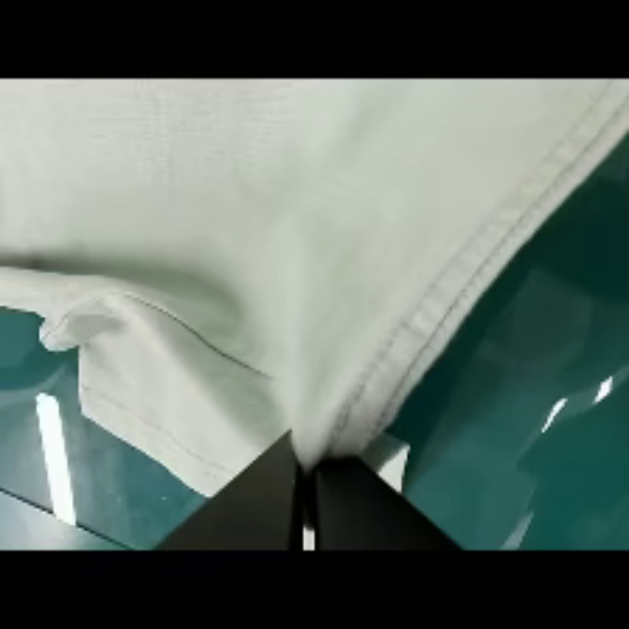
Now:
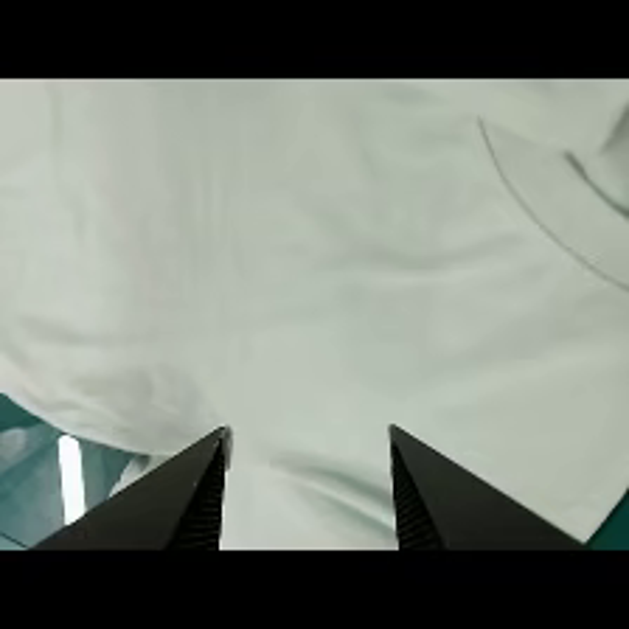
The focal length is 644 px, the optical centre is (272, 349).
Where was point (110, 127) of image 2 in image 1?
out of view
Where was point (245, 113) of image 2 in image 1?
out of view
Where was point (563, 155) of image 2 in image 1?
out of view
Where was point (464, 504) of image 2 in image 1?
on the gripper
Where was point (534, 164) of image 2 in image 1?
out of view
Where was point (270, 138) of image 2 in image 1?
out of view
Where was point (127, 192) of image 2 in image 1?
out of view
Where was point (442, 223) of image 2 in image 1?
out of view
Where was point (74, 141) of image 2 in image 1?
out of view
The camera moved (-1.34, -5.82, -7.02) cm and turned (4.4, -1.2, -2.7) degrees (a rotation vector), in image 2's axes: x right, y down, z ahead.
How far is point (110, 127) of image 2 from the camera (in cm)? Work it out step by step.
Same point in image 1: out of view, so can't triangulate
Estimated depth ≈ 35.9 cm
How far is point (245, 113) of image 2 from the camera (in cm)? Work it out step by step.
Same point in image 1: out of view, so can't triangulate
Estimated depth ≈ 31.5 cm
